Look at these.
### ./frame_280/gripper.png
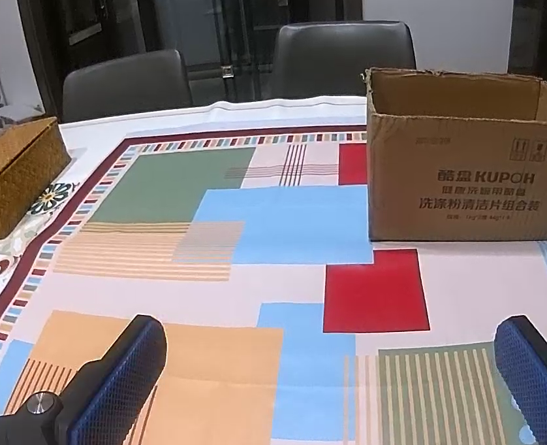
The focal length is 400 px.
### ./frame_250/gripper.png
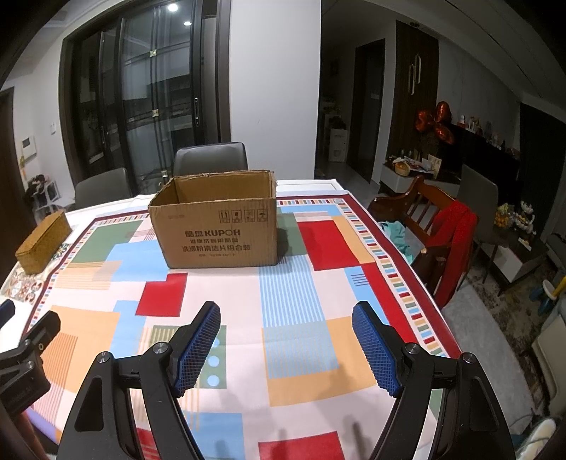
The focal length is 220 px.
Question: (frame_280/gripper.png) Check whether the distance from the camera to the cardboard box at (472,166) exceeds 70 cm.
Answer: no

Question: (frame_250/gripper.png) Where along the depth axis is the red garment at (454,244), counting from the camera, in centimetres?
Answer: I'd estimate 53.6 cm.

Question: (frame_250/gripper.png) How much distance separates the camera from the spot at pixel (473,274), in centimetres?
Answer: The spot at pixel (473,274) sits about 141.4 cm away.

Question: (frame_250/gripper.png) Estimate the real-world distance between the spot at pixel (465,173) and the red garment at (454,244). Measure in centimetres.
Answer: Best guess: 93.9 cm.

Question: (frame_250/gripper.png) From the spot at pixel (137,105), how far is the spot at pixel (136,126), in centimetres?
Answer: Around 16.7 cm, point to point.

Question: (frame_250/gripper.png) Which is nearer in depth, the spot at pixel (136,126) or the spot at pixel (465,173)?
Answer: That's the spot at pixel (465,173).

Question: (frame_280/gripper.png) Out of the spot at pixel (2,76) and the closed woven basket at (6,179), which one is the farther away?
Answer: The spot at pixel (2,76), I'd say.

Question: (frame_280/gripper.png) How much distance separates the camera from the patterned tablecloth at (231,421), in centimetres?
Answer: 29.1 cm, roughly.

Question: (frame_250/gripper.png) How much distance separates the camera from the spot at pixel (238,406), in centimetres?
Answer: Its depth is about 21.9 cm.

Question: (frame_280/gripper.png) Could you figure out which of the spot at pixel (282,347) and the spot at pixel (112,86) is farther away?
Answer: The spot at pixel (112,86) sits farther back.

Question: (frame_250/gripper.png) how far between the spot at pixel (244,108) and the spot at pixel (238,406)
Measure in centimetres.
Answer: Looks like 149.2 cm.

